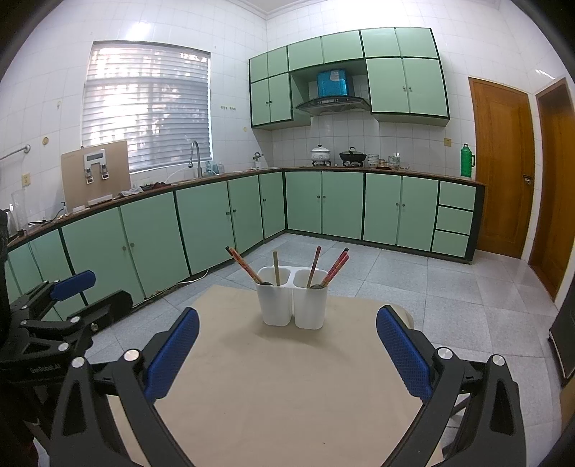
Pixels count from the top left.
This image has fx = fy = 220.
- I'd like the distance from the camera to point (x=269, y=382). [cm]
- About 32.1 centimeters.
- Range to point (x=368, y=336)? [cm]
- About 40.4 centimeters.
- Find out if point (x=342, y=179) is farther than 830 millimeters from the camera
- Yes.
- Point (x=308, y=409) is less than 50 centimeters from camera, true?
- Yes.
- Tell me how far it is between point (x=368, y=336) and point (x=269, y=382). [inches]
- About 8.5 inches.
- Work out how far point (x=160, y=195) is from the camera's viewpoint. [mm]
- About 1202 millimeters.
